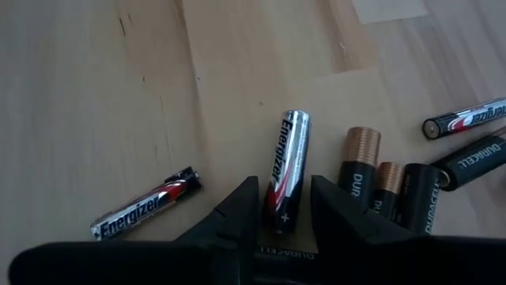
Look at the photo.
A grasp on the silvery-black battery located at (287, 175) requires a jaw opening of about 1.2 cm.
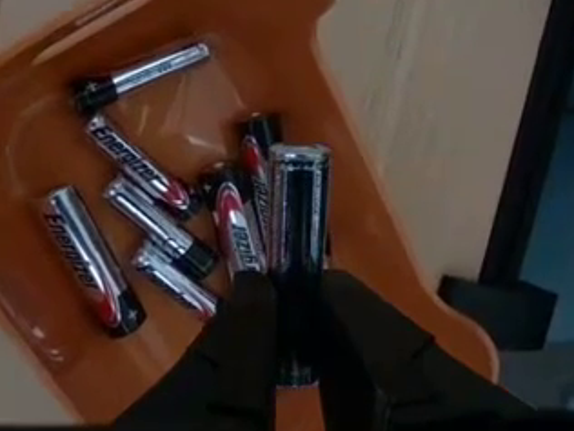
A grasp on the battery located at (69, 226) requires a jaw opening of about 1.3 cm.
